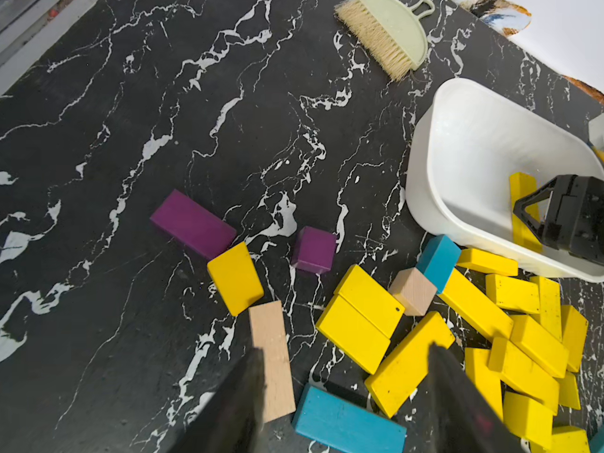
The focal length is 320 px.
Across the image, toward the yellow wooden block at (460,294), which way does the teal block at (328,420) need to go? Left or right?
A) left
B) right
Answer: B)
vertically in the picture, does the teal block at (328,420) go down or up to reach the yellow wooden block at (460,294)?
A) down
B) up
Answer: B)
